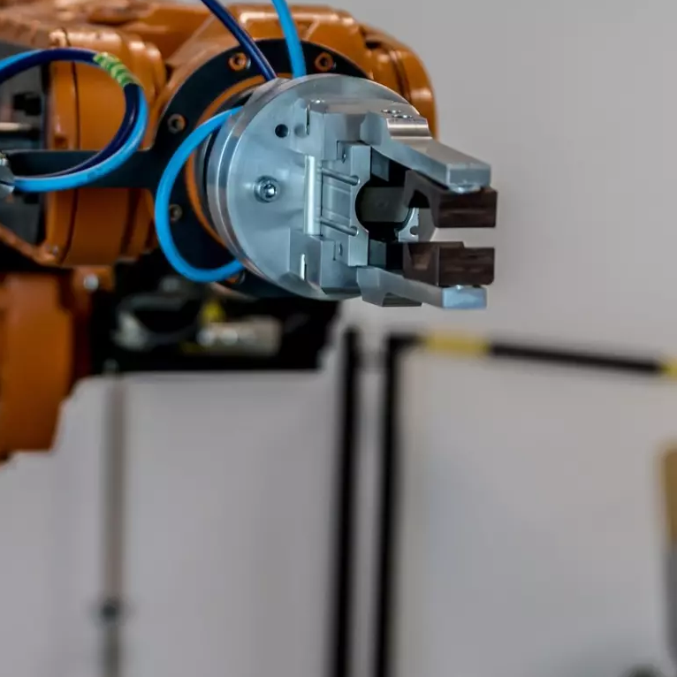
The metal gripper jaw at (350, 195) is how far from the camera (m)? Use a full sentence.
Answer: Seen from the camera, the metal gripper jaw at (350, 195) lies at a depth of 0.88 metres.
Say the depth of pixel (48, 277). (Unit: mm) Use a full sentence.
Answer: Measured from the camera, pixel (48, 277) is 1304 millimetres away.
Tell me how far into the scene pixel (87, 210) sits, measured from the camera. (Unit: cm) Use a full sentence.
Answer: From where the picture was taken, pixel (87, 210) is about 104 centimetres away.
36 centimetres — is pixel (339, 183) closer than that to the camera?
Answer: no
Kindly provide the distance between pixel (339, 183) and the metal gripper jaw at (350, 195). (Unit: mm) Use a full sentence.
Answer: The real-world distance between pixel (339, 183) and the metal gripper jaw at (350, 195) is approximately 14 millimetres.
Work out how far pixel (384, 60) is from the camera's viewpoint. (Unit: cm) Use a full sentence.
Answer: The distance from the camera to pixel (384, 60) is 107 centimetres.
